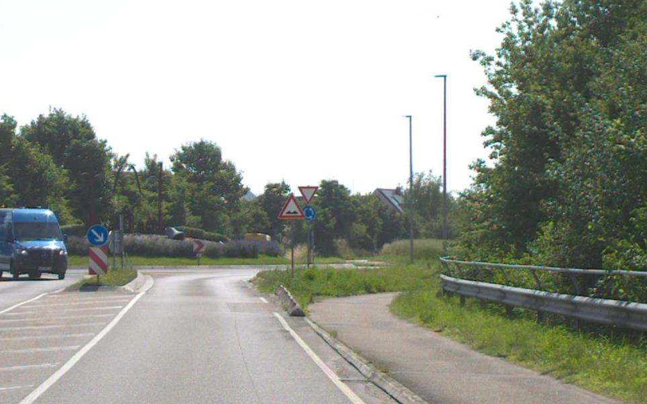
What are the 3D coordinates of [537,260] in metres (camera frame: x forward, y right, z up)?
(42.44, 3.93, -1.08)

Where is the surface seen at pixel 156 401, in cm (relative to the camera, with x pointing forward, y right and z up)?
(2218, -162, -192)

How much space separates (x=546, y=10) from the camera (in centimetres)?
5282

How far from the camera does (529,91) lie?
5285 cm

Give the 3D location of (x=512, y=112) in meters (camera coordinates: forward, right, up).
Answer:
(48.23, 3.93, 1.85)

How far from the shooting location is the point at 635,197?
33706 mm

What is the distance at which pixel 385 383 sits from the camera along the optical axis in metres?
25.3

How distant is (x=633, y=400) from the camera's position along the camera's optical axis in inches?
866

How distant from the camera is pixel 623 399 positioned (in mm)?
22111

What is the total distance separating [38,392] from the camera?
23131 mm

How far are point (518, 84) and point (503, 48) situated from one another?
2.23m

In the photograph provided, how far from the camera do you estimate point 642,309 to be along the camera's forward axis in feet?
92.1

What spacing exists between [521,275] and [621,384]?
18833mm

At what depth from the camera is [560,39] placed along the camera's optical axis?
5153cm
